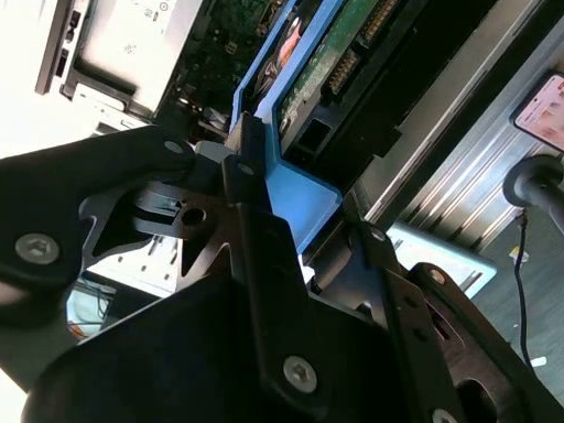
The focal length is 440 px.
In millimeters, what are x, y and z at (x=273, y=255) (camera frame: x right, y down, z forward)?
(-2, 9, 87)

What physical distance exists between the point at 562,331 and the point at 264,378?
7.895 feet

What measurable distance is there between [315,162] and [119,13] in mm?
288

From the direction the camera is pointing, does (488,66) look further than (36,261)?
Yes

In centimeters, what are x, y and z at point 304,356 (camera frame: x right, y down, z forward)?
(0.3, 2.3, 7.0)

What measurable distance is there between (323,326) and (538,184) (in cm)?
62.2

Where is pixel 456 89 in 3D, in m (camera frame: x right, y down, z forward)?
(0.157, -0.110, 0.395)

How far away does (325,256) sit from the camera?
0.456 feet

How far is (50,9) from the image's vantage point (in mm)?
326

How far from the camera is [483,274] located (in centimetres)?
68.3

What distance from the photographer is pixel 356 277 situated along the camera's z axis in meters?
0.119

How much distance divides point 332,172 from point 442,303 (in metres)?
0.051

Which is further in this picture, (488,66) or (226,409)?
(488,66)

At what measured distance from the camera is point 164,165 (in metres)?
0.100

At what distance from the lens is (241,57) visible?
0.499 meters

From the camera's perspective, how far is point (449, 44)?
11.8 cm

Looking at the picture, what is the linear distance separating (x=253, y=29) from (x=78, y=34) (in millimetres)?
205

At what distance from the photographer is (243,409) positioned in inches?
2.50

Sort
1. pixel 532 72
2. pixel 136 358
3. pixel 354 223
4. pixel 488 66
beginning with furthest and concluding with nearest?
1. pixel 532 72
2. pixel 488 66
3. pixel 354 223
4. pixel 136 358

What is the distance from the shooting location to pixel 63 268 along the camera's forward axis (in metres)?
0.066

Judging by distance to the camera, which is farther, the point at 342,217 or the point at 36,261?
the point at 342,217

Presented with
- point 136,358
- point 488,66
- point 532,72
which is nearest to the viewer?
point 136,358

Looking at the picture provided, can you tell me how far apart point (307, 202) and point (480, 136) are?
52.2cm
